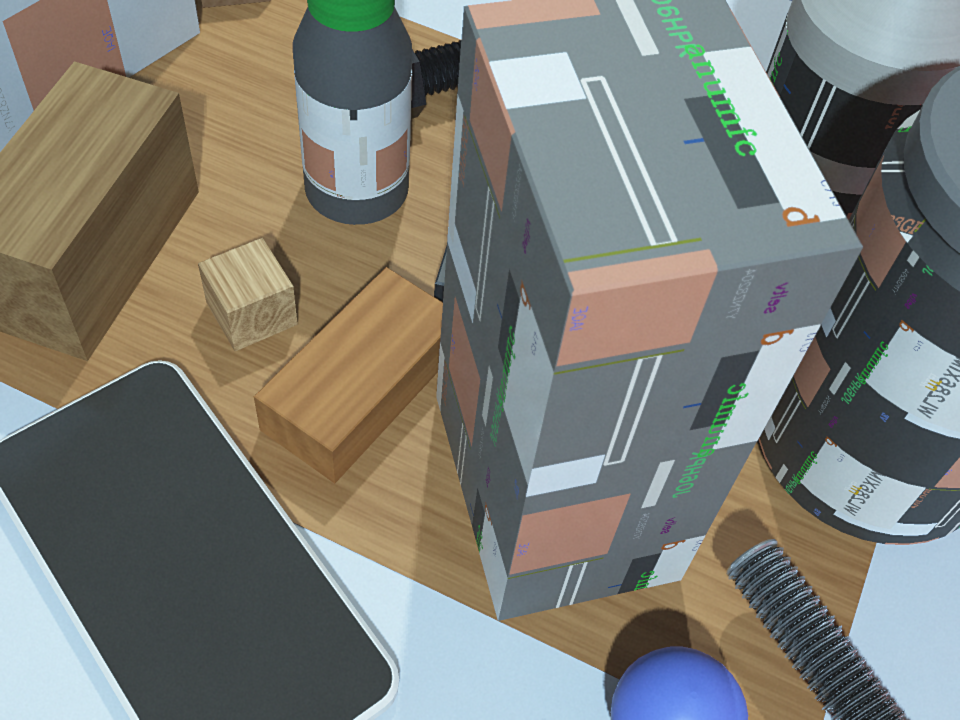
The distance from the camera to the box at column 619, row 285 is 0.225 meters.
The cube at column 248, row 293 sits 0.403 meters from the camera.
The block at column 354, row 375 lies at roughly 0.389 meters from the camera.
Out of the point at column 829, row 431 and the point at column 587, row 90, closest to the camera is the point at column 587, row 90.
